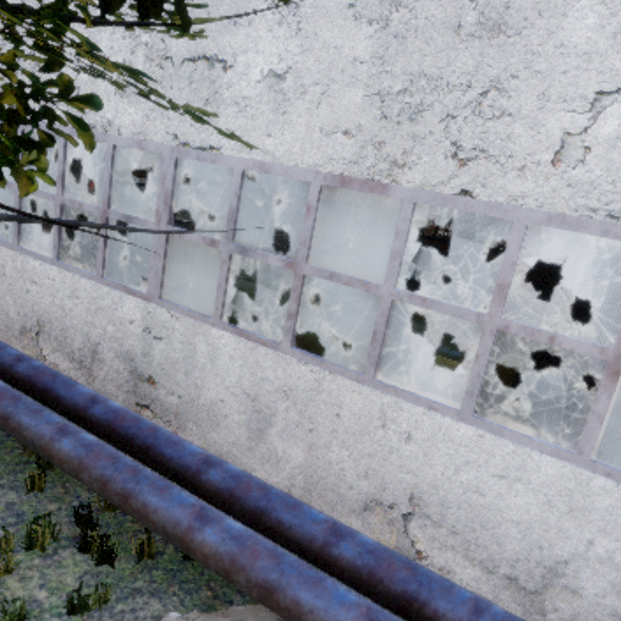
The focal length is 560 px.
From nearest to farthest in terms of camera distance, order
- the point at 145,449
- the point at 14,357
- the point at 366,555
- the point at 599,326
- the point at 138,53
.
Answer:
the point at 366,555, the point at 145,449, the point at 138,53, the point at 14,357, the point at 599,326

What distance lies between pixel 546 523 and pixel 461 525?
3.18 ft

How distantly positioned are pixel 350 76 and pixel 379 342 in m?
3.24

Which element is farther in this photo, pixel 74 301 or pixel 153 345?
pixel 74 301

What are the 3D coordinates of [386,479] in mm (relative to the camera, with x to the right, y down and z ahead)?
(971, 2196, 7153)

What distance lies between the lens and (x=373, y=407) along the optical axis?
7.17 m

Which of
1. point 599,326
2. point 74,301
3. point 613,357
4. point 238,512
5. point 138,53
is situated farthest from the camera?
point 599,326

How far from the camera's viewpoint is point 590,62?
222 inches

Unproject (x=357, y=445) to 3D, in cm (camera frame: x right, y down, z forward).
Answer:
(62, 181, 734)

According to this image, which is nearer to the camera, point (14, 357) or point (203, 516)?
point (203, 516)

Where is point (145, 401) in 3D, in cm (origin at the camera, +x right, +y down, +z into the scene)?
(-283, 159, 948)

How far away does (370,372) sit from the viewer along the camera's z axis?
283 inches

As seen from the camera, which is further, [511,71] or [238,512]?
[238,512]

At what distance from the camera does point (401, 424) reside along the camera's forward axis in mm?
6976

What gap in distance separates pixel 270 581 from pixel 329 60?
6.04 metres

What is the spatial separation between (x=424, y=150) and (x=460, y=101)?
611 millimetres

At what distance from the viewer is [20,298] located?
1119 centimetres

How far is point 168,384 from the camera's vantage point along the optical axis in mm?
9148

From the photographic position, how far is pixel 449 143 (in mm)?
6421

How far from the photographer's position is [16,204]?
1101 cm

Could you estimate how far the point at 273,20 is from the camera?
7515mm

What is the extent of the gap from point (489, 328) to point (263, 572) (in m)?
3.60

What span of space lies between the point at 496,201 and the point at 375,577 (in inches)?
168
